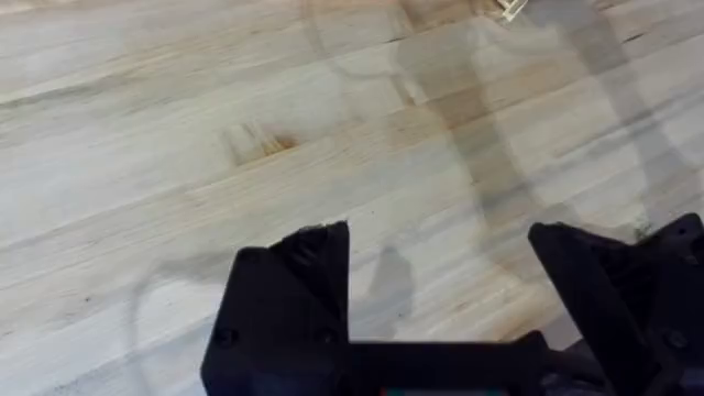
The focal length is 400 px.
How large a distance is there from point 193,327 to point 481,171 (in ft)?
1.266

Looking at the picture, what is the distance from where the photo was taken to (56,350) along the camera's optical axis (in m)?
0.371

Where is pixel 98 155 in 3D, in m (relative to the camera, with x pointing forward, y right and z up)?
(0.409, -0.255, 0.047)

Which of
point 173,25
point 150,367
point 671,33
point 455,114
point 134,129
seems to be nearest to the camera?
point 150,367

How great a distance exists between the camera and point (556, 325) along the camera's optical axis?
0.507 m

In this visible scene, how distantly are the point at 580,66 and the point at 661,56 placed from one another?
0.550 feet

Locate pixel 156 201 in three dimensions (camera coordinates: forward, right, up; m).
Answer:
(0.415, -0.199, 0.000)

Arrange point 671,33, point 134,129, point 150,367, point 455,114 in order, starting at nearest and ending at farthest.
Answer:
1. point 150,367
2. point 134,129
3. point 455,114
4. point 671,33

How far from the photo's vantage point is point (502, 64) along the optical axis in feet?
1.829

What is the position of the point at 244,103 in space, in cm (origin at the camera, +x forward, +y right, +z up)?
(45.6, -11.8, 11.2)

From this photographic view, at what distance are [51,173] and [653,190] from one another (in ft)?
2.511

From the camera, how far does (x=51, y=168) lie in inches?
15.58

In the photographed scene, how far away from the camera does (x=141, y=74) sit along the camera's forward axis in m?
0.433

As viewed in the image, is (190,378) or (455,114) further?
(455,114)

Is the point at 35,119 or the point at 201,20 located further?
the point at 201,20

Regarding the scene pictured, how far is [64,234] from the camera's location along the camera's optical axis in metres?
0.389

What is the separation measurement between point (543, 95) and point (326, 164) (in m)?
0.336

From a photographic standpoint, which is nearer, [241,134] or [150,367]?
[150,367]

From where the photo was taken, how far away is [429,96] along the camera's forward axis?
0.519m

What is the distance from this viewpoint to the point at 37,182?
1.282ft

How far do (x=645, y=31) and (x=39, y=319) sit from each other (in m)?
0.893

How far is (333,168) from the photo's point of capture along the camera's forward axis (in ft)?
1.540

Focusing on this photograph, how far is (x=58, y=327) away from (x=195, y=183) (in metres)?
0.182
